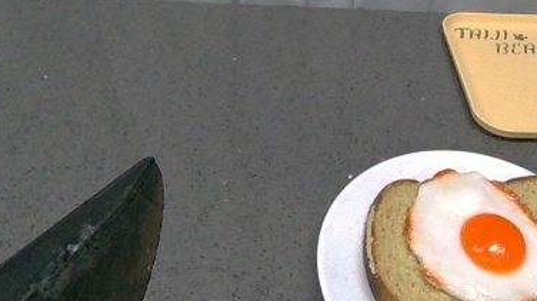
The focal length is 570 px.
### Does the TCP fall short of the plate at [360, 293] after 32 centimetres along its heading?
No.

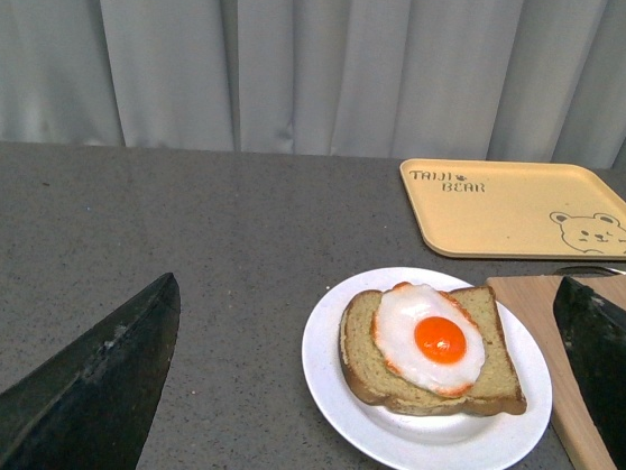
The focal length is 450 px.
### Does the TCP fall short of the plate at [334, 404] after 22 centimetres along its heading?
No.

